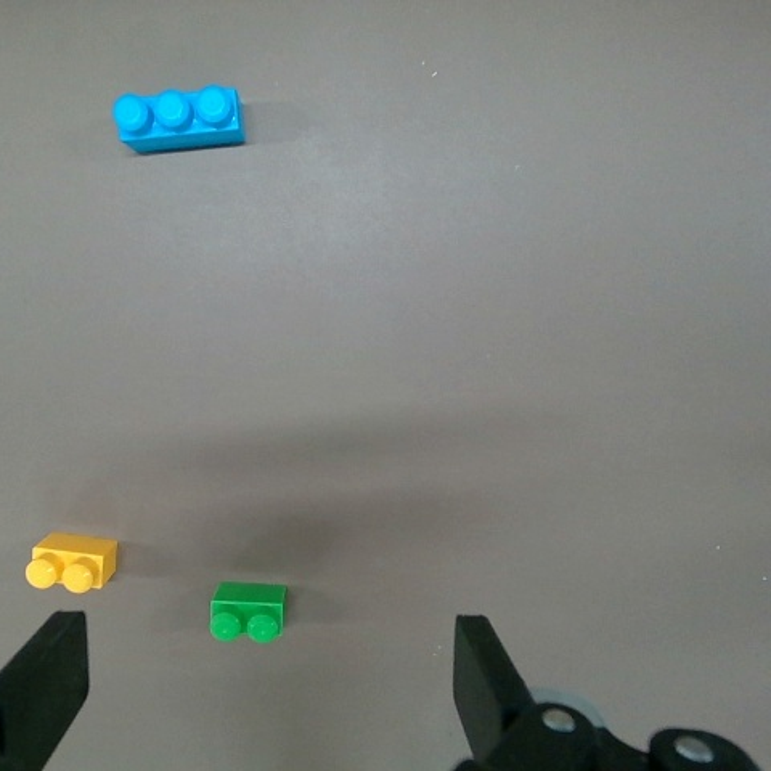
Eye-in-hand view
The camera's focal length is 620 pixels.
Operator: Quick check: is the green brick at (249, 612) too wide for fingers that open to 200 millimeters?
Robot: No
Operator: Left or right: in which direction does the green brick at (249, 612) need to move to be horizontally centred, with the camera kept still?
Robot: right
Operator: Measured from the camera's view, what's the offset of the green brick at (249, 612) from the yellow block at (73, 562) in left/right, up/down and forward/back? Answer in millimetres.
Robot: right by 151, down by 44 and forward by 4
